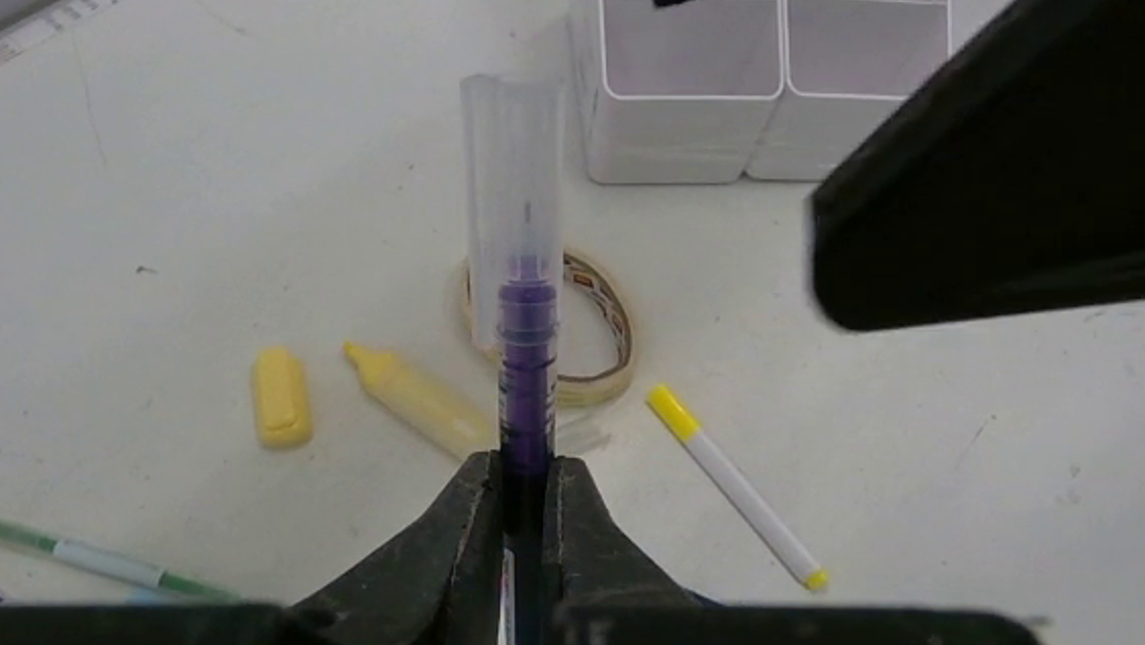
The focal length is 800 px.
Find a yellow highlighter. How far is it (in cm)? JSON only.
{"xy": [757, 511], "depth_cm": 38.6}
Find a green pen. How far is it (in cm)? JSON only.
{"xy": [106, 562], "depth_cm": 34.0}
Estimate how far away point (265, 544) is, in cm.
35.8
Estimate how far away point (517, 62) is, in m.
0.494
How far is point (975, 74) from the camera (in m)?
0.061
